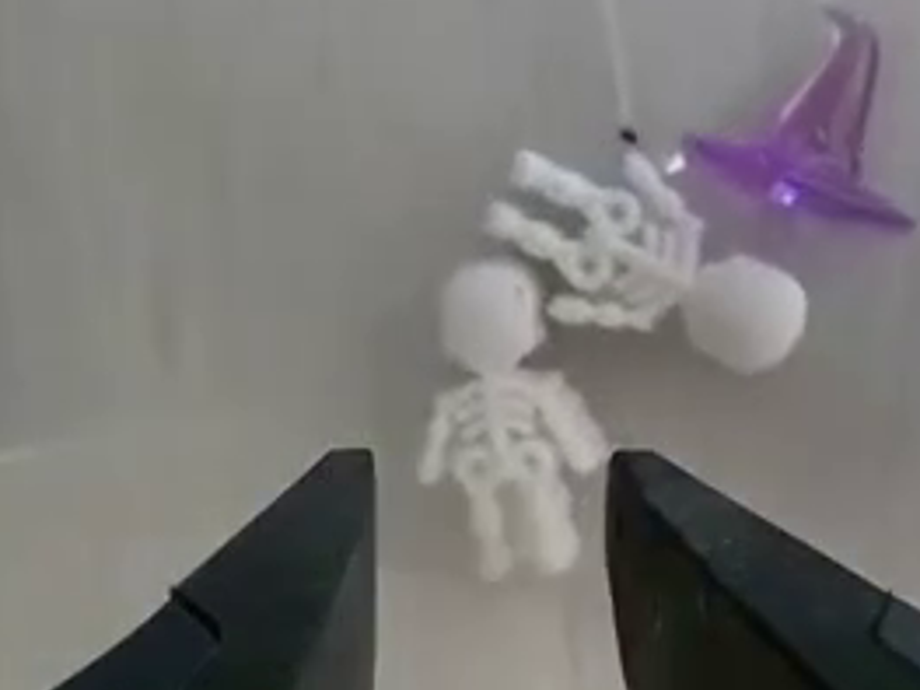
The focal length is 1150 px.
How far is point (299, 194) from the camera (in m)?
0.14
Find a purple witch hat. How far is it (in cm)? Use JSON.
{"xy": [802, 148], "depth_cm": 12.1}
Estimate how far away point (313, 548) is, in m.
0.08
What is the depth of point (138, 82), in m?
0.14
